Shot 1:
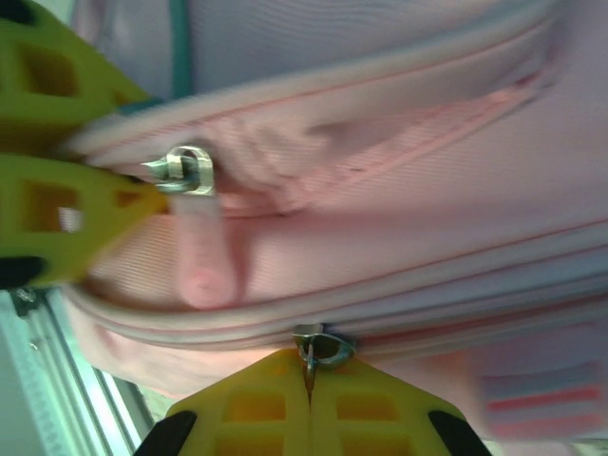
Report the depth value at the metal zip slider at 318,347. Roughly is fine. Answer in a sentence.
I'd say 0.08 m.
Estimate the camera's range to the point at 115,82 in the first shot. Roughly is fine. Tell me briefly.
Roughly 0.09 m.
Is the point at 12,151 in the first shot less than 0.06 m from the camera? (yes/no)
No.
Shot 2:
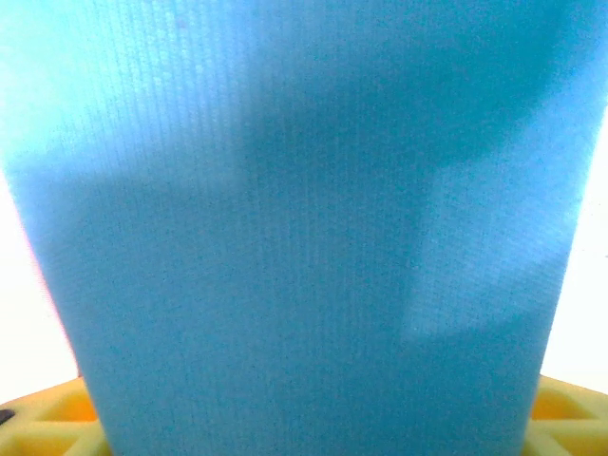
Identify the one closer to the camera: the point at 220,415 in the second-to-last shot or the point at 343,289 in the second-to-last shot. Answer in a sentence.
The point at 220,415 in the second-to-last shot is nearer.
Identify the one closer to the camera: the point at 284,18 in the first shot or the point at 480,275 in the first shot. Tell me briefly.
The point at 480,275 in the first shot, I think.
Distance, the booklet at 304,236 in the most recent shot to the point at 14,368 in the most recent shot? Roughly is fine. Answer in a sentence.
I get 0.22 m.
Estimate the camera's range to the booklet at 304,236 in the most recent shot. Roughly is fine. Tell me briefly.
Estimated at 0.05 m.
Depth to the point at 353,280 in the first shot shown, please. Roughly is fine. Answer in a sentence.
I'd say 0.08 m.
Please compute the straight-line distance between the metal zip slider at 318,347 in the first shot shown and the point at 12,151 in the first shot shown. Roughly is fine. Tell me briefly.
Estimated: 0.08 m.
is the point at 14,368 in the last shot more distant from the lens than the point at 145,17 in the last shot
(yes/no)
Yes.
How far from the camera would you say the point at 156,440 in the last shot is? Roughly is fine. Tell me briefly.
About 0.06 m.
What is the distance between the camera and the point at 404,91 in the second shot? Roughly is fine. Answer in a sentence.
The camera is 0.05 m from the point at 404,91 in the second shot.
